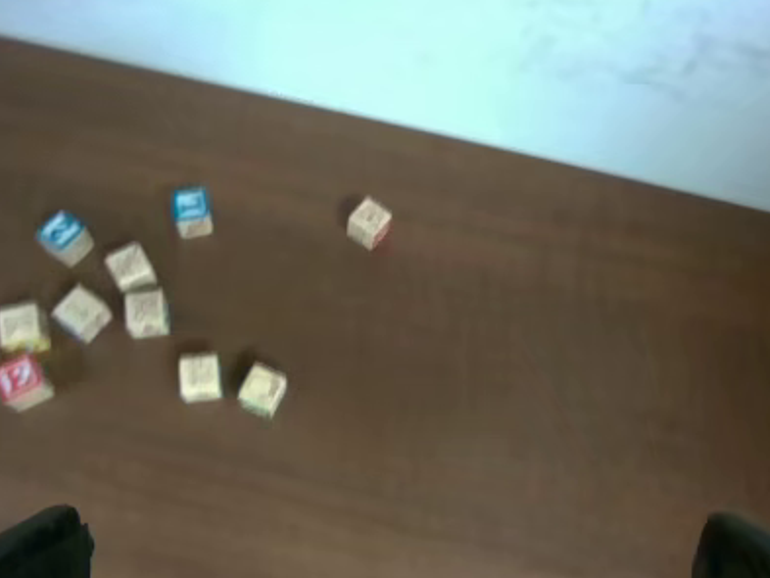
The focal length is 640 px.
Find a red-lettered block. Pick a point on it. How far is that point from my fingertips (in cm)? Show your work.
Where the fingertips would meet: pixel (386, 543), depth ~ 9.5 cm
Red-lettered block: pixel (22, 383), depth ~ 50.2 cm
Forward = object depth - fingertip depth = 50.2 - 9.5 = 40.7 cm
Right of the fingertips ~ -29.0 cm
Down from the fingertips ~ 2.4 cm
Straight-line distance = sqrt(forward**2 + right**2 + down**2) = sqrt(40.7**2 + (-29.0)**2 + 2.4**2) = 50.0 cm
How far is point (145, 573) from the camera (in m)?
0.49
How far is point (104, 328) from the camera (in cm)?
55.7
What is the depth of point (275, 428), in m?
0.55
